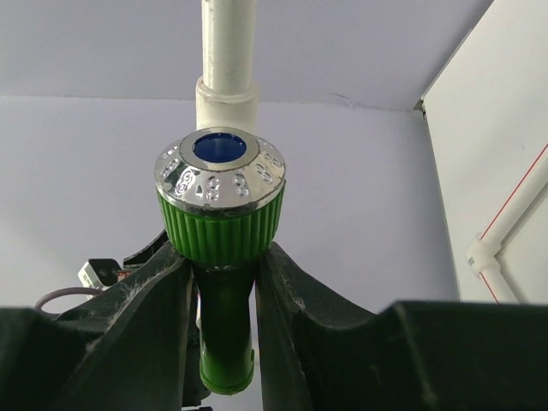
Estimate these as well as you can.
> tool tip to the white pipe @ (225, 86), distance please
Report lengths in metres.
0.083 m
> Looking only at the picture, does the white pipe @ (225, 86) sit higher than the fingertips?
yes
